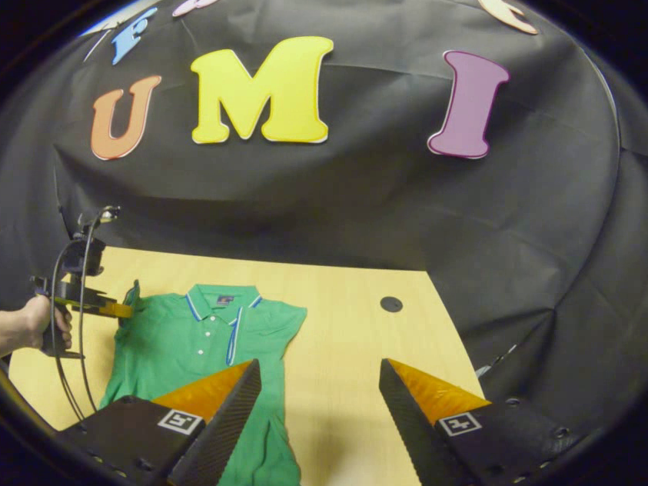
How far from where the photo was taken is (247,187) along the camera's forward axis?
0.57 m

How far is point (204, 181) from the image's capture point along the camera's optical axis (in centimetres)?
56.7

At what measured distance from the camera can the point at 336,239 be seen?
0.64 metres

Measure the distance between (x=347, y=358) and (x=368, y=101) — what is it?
0.56m

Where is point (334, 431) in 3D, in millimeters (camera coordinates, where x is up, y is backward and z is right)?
(-302, -254, 16)

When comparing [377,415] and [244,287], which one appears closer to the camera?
[377,415]

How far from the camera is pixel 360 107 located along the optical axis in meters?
0.43

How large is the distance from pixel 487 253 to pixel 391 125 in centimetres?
42.7

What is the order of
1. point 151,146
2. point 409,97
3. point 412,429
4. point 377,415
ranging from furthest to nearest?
point 151,146
point 409,97
point 377,415
point 412,429

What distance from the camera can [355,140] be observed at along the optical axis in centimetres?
48.0

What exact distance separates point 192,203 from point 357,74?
54.5 centimetres

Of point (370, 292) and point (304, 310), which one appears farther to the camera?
point (370, 292)

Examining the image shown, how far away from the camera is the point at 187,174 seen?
0.56 meters

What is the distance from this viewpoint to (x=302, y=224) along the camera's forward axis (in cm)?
62.1

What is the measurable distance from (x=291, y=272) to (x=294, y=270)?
0.01 m

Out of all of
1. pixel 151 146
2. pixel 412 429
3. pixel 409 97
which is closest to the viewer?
pixel 412 429

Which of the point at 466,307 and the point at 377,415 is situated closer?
the point at 377,415

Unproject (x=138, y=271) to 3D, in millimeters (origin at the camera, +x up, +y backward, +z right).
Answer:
(-83, -542, -516)

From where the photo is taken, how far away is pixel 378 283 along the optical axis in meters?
0.60

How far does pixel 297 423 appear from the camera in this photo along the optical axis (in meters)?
0.26

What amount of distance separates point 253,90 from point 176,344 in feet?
2.02

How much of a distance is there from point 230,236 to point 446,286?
63.4 cm

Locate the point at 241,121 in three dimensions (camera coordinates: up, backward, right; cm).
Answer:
(31.8, -47.8, -18.5)
